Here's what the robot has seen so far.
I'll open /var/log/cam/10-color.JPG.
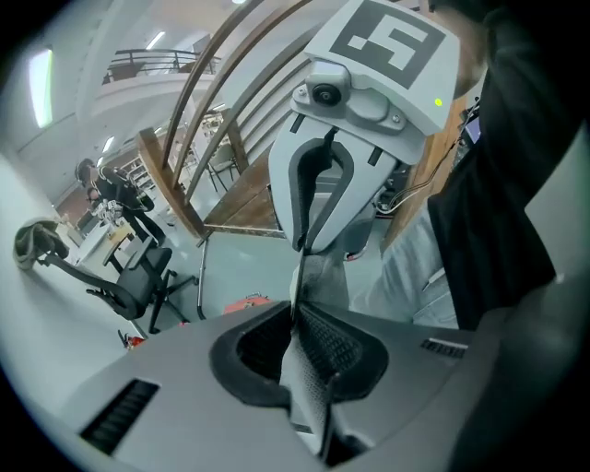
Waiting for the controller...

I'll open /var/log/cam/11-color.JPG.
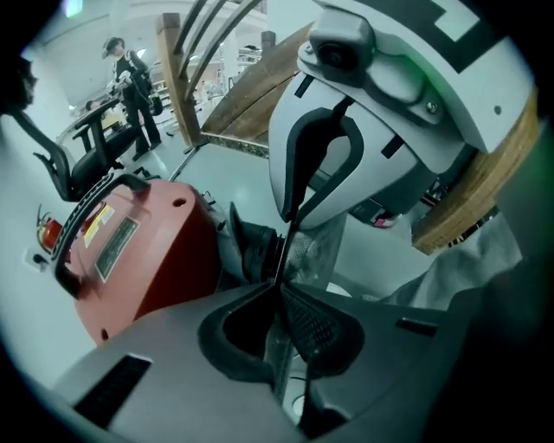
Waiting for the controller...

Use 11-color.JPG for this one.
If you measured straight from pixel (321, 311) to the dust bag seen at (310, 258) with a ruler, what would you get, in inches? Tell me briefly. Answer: They're about 3 in apart.
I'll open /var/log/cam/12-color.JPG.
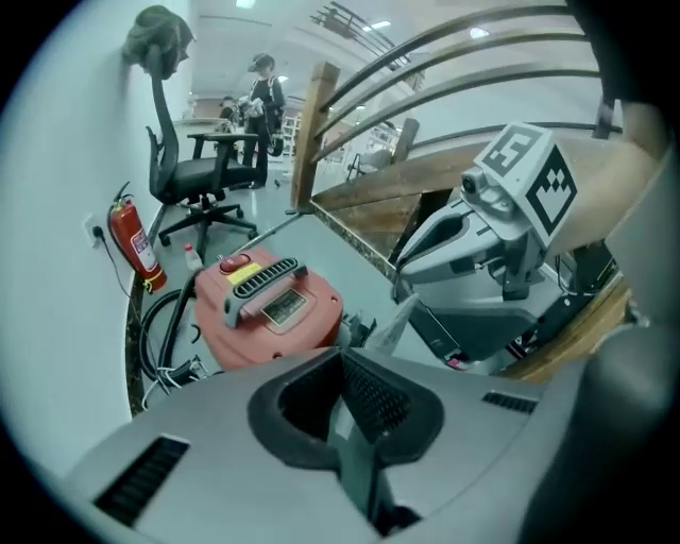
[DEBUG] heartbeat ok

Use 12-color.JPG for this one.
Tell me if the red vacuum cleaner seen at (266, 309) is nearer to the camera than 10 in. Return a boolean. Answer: True
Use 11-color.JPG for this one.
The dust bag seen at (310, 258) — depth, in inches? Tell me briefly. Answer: It's 5 in away.
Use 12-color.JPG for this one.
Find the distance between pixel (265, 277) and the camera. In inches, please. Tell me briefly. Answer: About 8 in.
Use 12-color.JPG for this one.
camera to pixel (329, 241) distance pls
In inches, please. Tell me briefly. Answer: It's roughly 49 in from the lens.
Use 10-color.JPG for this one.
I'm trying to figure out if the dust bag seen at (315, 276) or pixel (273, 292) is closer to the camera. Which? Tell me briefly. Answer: Closer: the dust bag seen at (315, 276)
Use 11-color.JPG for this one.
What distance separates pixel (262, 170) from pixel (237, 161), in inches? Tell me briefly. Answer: The distance is about 10 in.
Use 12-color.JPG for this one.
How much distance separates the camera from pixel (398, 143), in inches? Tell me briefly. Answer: Roughly 69 in.
